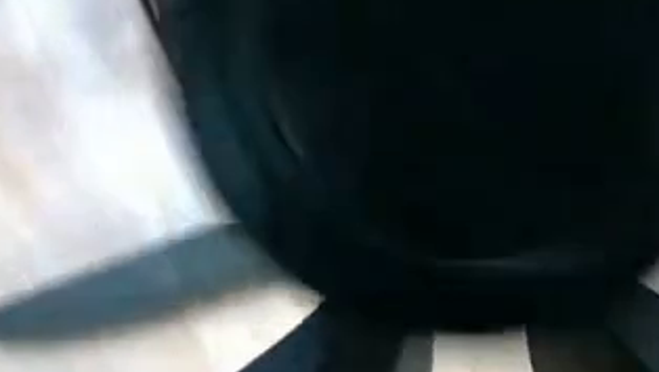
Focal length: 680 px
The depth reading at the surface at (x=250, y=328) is 16 cm.
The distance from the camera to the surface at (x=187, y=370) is 15 cm.
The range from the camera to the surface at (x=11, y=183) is 17 cm.
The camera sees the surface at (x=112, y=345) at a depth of 16 cm.
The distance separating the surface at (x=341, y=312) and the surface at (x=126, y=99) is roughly 12 cm.
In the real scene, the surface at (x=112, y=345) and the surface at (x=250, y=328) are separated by 3 cm, point to point.
